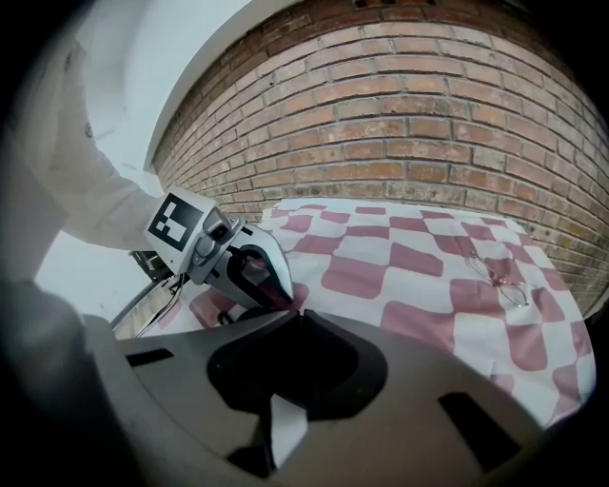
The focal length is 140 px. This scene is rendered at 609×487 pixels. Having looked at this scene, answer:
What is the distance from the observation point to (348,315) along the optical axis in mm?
154

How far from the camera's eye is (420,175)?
31.0cm

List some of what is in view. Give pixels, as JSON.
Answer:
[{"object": "brick wall", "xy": [428, 124]}, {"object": "dark case", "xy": [305, 366]}]

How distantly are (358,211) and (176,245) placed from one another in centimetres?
39.0

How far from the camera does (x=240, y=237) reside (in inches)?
6.65

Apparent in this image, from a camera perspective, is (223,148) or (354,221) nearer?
(354,221)

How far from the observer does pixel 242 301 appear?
0.520ft

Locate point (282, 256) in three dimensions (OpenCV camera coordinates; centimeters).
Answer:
(-2.8, 1.8, 17.0)

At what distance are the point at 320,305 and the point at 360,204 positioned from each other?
1.110 feet

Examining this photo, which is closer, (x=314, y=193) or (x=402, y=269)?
(x=402, y=269)

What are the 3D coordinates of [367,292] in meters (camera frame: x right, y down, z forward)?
(0.081, 0.066, 0.171)

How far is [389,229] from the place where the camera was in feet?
0.91

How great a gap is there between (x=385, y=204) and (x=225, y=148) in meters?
0.72

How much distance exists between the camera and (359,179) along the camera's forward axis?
0.40 metres

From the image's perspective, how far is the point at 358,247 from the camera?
9.62 inches

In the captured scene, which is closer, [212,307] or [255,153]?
[212,307]

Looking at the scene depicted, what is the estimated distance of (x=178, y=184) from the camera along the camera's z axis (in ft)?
3.27

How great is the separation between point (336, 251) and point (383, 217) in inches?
6.97
